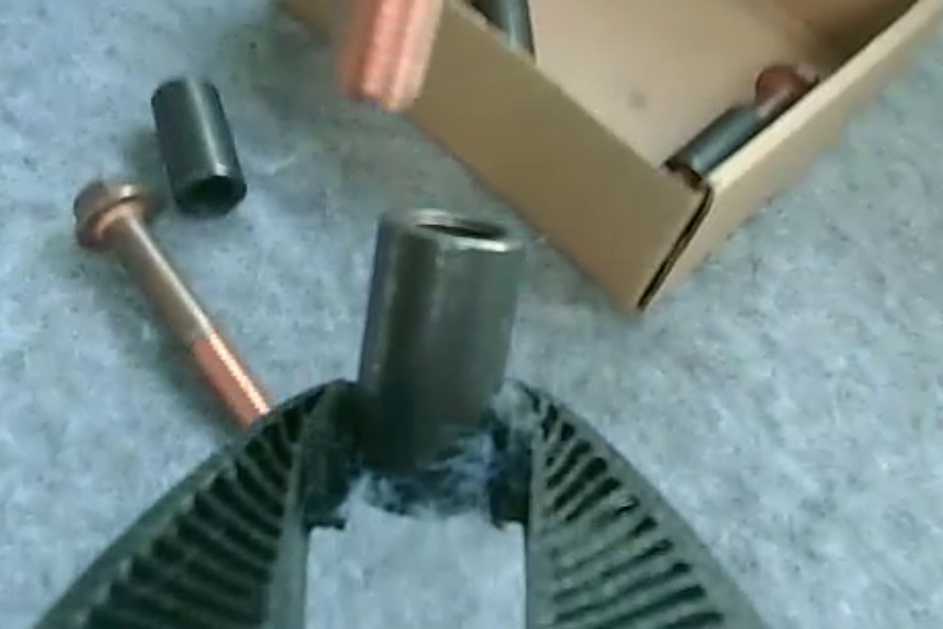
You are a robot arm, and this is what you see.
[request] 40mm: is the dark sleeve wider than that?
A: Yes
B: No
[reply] B
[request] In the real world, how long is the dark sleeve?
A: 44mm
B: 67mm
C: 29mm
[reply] C
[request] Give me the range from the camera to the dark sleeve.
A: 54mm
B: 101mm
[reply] B
